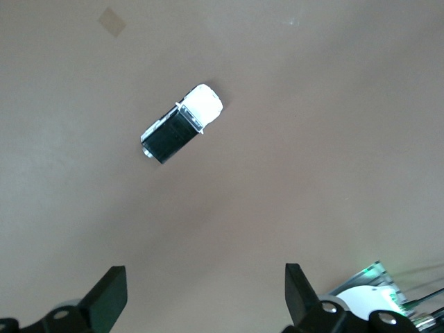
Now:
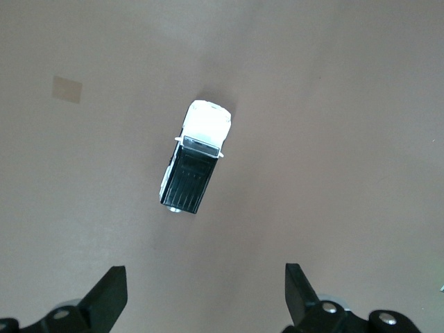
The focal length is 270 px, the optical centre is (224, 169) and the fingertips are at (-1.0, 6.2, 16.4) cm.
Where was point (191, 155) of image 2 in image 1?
[181, 120]
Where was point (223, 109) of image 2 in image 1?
[219, 101]
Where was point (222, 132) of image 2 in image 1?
[210, 116]
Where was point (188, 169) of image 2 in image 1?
[174, 129]
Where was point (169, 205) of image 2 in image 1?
[146, 148]
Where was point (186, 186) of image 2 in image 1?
[166, 140]
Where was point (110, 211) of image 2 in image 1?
[94, 130]
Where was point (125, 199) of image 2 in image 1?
[111, 127]
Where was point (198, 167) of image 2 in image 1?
[181, 131]
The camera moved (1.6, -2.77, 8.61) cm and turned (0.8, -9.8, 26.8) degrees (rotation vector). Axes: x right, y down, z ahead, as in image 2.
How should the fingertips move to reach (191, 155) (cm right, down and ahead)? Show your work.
Same point in image 1: (181, 120)
Lens distortion: small
Without the rotation = (181, 120) rotated by (-0.8, 9.8, -26.8) degrees = (210, 138)
Shift in x = 210 - 191 = 19 px
Pixels from centre = 210 - 224 = -14 px
Depth = (focal length * move right - pixels from centre * move ahead) / shift = (270 * 1.6 - (-14) * 8.61) / 19 = (432 - (-120.54)) / 19 = 552.54 / 19 = 29.1 cm
Right of the camera = (x - centre x) * depth / focal length = (191 - 224) * 29.1 / 270 = -3.6 cm
Down from the camera = (y - centre y) * depth / focal length = (155 - 169) * 29.1 / 270 = -1.5 cm
Offset = (right, down, depth) - fingertips = (-3.6, -1.5, 29.1) - (-1.0, 6.2, 16.4) = (-2.6, -7.7, 12.7) cm
Is that point where the fingertips would close? no
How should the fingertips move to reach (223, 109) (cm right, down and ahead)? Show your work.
Same point in image 1: (219, 101)
Lens distortion: small
Without the rotation = (219, 101) rotated by (-0.8, 9.8, -26.8) degrees = (234, 104)
Shift in x = 234 - 223 = 11 px
Pixels from centre = 234 - 224 = 10 px
Depth = (focal length * move right - pixels from centre * move ahead) / shift = (270 * 1.6 - 10 * 8.61) / 11 = (432 - 86.1) / 11 = 345.9 / 11 = 31.4 cm
Right of the camera = (x - centre x) * depth / focal length = (223 - 224) * 31.4 / 270 = -0.1 cm
Down from the camera = (y - centre y) * depth / focal length = (109 - 169) * 31.4 / 270 = -7.0 cm
Offset = (right, down, depth) - fingertips = (-0.1, -7.0, 31.4) - (-1.0, 6.2, 16.4) = (0.9, -13.2, 15.0) cm
Is that point where the fingertips would close? no
